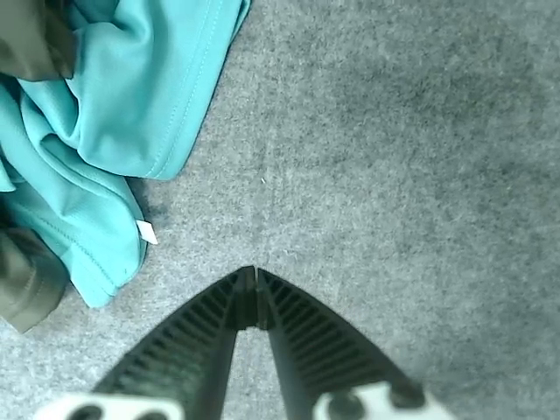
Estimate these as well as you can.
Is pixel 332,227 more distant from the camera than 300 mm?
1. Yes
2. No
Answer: 2. No
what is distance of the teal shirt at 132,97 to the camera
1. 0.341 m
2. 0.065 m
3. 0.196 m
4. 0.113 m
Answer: 3. 0.196 m
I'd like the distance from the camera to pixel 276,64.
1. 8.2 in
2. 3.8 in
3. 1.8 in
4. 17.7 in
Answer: 1. 8.2 in
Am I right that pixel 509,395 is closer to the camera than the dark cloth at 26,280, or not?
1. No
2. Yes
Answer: 1. No
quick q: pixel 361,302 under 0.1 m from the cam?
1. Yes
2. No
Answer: 2. No
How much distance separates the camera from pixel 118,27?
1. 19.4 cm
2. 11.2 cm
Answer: 1. 19.4 cm
